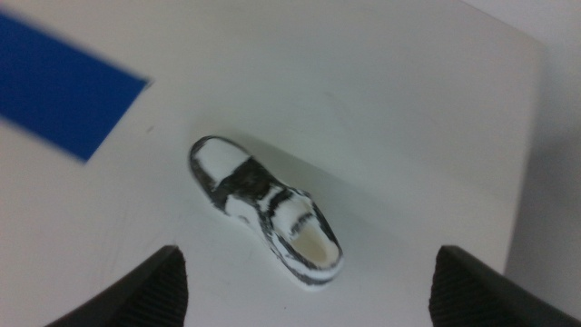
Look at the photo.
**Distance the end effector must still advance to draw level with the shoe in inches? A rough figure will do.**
Approx. 7 inches.

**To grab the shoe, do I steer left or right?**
Looks like left.

